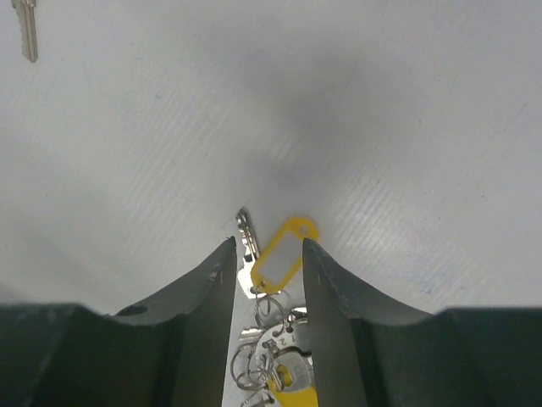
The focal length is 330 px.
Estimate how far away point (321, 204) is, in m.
0.183
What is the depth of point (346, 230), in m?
0.185
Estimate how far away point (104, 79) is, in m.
0.183
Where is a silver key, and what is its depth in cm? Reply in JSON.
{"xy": [30, 40], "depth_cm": 18.2}
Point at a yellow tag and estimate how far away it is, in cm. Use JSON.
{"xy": [279, 259], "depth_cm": 19.0}
